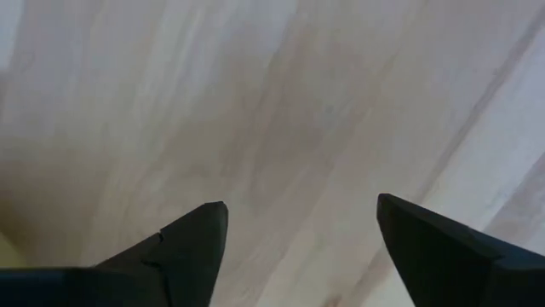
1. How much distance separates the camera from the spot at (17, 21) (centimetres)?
10.4 centimetres
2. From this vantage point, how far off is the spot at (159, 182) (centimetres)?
12.9 centimetres
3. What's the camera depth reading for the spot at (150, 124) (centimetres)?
12.0 centimetres
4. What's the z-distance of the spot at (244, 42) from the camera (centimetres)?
11.2 centimetres
